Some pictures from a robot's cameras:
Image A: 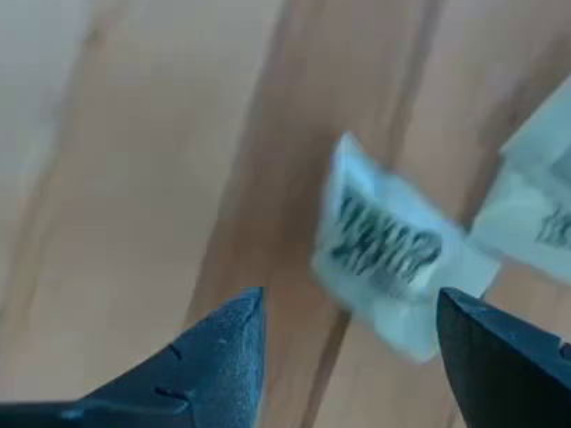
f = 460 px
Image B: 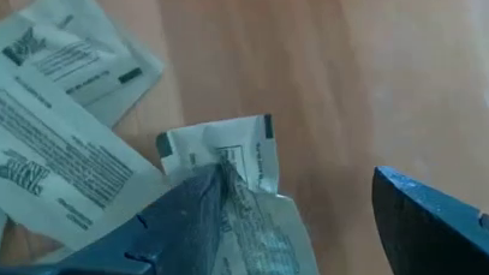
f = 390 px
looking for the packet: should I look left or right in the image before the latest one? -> right
